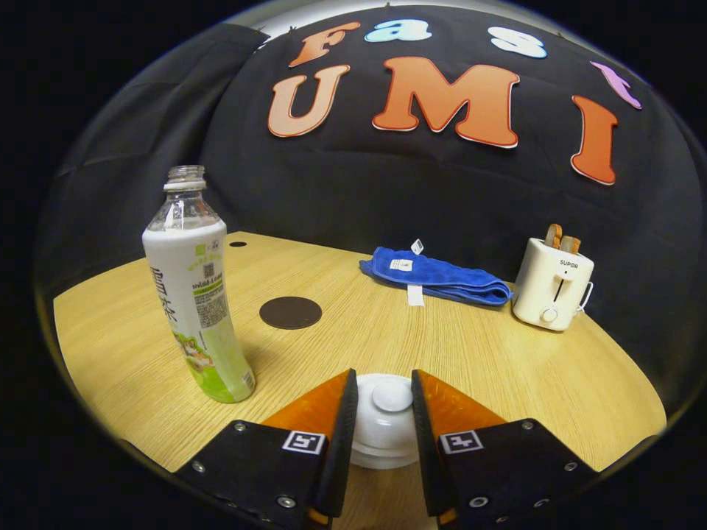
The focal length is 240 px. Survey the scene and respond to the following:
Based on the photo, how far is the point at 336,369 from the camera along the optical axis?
23.3 centimetres

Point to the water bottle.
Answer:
[197,288]

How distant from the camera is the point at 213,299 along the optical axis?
136 millimetres

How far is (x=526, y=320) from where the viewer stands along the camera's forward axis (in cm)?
31.8

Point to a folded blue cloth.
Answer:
(436, 274)

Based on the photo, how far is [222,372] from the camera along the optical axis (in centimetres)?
15.1

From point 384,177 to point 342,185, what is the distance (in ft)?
0.37

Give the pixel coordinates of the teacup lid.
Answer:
(391, 395)

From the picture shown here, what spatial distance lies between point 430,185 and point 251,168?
22.41 inches

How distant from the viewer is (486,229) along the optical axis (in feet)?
1.55

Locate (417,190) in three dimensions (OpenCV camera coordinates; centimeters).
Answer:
(14.5, -20.0, 50.8)

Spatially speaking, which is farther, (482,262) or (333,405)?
(482,262)

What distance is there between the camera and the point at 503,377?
20.7 cm

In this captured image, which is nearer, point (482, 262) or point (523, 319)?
point (523, 319)

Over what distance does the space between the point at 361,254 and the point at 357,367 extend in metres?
0.43

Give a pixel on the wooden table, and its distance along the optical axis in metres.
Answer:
(535,375), 0.197 metres

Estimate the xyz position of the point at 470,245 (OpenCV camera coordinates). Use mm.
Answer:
(275, -54, 506)

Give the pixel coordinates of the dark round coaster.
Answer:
[290, 312]

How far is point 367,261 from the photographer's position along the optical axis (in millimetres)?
548

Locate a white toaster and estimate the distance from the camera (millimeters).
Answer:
(554,283), 272 millimeters

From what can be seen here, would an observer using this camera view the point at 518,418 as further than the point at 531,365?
No

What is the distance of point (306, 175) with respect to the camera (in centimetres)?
60.3

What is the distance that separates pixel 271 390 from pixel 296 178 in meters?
0.60
